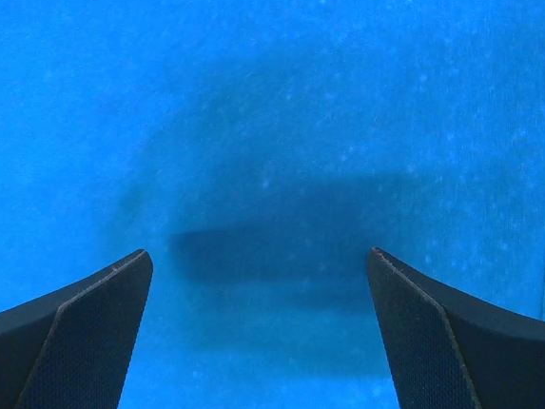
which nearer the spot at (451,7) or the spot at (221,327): spot at (451,7)
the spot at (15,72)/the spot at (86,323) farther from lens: spot at (15,72)
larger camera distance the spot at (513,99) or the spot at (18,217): spot at (18,217)
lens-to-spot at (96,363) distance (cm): 10.2
